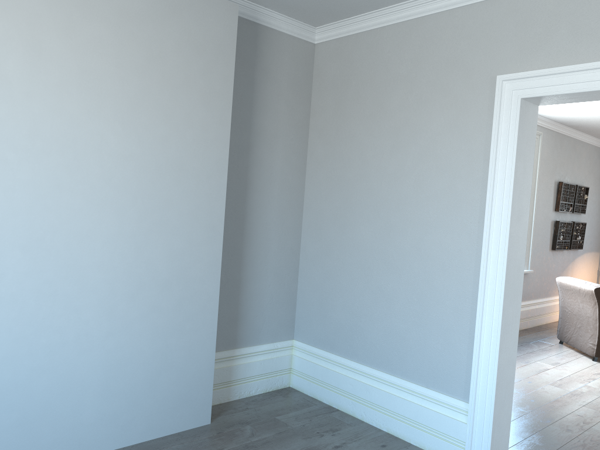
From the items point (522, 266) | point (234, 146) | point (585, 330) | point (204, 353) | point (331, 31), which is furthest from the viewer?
point (585, 330)

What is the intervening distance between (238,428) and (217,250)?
3.66 feet

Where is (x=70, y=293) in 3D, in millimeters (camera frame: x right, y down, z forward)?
(-1160, 365, 2628)

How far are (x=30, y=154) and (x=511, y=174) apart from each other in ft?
8.03

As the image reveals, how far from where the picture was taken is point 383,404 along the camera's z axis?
3.36 m

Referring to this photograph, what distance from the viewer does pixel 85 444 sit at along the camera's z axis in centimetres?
274

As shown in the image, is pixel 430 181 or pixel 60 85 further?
pixel 430 181

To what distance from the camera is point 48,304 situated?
2.56 meters

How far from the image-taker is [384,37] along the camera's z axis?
3.50 metres

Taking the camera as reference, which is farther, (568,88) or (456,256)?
(456,256)

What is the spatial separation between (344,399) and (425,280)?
1.06 meters

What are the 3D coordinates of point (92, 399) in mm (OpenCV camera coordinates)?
(-1097, 942, 2744)

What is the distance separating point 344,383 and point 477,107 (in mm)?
2014

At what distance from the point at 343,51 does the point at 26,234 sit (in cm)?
245

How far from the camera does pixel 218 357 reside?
3575 millimetres

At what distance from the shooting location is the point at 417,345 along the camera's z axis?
323 centimetres

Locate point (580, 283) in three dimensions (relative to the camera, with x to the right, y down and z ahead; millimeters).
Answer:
(3043, 674, 5628)

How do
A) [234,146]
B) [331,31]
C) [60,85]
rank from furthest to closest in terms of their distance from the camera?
[331,31] → [234,146] → [60,85]

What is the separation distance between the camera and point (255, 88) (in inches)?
144

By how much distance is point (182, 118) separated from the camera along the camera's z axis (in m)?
2.98

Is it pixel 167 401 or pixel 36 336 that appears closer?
pixel 36 336

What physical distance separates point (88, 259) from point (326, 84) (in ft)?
7.07

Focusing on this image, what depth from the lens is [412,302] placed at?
3269mm
